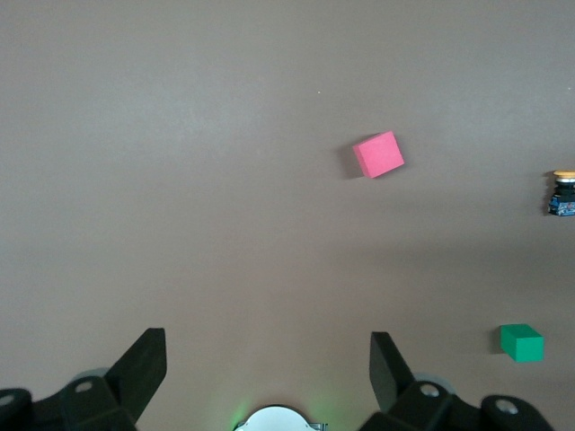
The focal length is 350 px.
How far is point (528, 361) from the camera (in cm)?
65.3
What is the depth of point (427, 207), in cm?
64.2
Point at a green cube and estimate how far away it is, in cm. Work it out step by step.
Position in the image: (522, 341)
Edge pixels: (522, 324), (522, 361)
Apparent size = 361 - 324 = 37 px
True size ~ 6.8 cm
Distance = focal length * true size / apparent size = 350 * 6.8 / 37 = 64.3 cm
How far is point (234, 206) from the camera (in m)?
0.651
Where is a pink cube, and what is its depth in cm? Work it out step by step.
Position in the image: (378, 154)
Edge pixels: (360, 163), (397, 146)
Apparent size = sqrt((397 - 360)**2 + (163 - 146)**2) = 41 px
True size ~ 6.6 cm
Distance = focal length * true size / apparent size = 350 * 6.6 / 41 = 56.3 cm
